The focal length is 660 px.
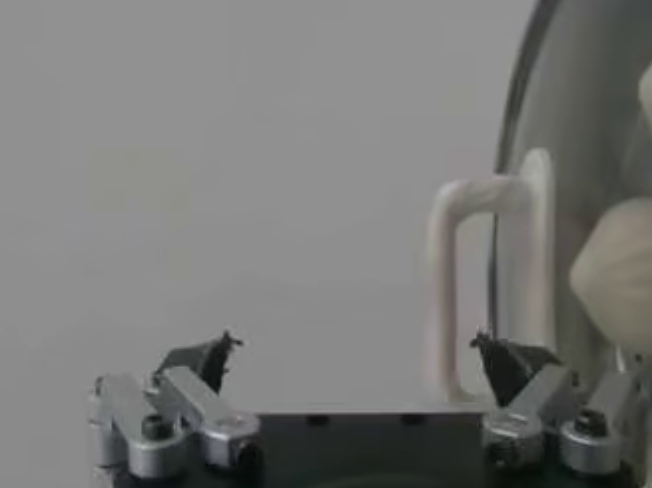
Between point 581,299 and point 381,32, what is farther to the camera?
point 381,32

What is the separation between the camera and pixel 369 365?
22.28 inches

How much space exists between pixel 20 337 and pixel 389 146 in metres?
0.349

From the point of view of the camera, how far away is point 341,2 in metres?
0.568

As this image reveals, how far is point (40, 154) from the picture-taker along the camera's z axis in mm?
546

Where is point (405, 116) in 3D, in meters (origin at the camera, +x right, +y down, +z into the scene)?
(0.070, -0.112, 0.570)

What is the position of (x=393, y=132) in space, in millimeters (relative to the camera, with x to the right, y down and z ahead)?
(59, -98, 569)

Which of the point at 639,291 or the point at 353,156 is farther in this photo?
the point at 353,156

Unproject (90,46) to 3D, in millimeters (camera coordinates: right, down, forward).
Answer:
(-202, -169, 549)

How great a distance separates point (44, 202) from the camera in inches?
21.50

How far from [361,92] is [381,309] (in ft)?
0.620

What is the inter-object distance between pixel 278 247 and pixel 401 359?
0.465 feet

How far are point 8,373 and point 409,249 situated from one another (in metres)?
0.350

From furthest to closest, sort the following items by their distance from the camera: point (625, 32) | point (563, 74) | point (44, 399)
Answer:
point (44, 399) > point (563, 74) > point (625, 32)

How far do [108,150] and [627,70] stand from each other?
0.410m

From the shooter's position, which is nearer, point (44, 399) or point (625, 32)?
point (625, 32)

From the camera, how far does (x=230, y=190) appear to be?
0.560 m

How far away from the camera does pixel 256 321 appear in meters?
0.561

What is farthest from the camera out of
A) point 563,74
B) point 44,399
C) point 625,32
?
point 44,399

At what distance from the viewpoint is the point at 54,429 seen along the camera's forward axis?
1.802ft

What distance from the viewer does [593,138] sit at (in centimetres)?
32.9

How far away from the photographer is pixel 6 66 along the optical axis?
0.543 meters

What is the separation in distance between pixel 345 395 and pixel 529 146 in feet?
0.981
